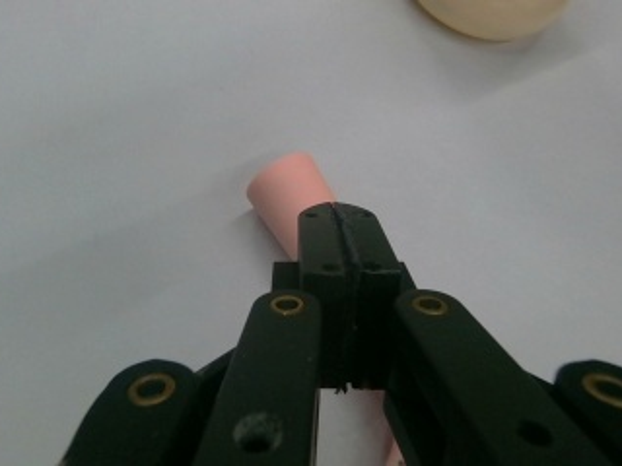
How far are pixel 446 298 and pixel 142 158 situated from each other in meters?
0.16

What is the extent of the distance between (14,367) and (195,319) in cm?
6.7

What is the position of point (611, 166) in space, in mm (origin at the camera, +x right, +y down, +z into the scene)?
(165, -37, 239)

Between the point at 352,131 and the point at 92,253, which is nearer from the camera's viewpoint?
the point at 92,253

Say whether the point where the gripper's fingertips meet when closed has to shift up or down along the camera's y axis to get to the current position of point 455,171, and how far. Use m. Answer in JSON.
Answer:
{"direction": "up", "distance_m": 0.039}

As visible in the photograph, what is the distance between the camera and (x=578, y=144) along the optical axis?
0.788ft

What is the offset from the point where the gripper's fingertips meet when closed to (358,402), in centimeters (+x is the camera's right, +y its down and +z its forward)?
(1.5, 6.0, 5.3)

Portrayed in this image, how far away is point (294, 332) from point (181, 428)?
0.02 m

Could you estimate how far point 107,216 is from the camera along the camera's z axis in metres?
0.17

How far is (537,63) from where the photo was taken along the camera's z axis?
259mm

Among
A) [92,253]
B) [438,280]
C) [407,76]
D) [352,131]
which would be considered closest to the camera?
[92,253]

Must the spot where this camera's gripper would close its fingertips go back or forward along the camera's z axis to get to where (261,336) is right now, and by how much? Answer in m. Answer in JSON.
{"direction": "back", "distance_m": 0.047}

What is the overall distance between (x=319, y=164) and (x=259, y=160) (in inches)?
1.14

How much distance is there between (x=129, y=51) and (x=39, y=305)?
0.13 metres

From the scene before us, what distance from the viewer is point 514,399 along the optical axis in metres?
0.06

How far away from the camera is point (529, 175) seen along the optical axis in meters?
0.23

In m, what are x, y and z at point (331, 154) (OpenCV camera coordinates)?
(0.010, -0.038, 0.208)

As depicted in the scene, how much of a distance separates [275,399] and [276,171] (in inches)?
4.90

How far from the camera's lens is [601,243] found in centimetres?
21.8

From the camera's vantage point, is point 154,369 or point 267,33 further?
point 267,33

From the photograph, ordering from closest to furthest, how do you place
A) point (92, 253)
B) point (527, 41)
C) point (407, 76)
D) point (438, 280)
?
1. point (92, 253)
2. point (438, 280)
3. point (407, 76)
4. point (527, 41)

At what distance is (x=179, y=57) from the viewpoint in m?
0.21

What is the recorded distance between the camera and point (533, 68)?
0.841ft

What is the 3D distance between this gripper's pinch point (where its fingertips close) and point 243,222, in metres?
0.08

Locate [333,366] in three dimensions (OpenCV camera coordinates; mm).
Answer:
(4, 27, 84)

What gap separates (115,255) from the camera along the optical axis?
170 mm

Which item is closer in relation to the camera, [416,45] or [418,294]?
[418,294]
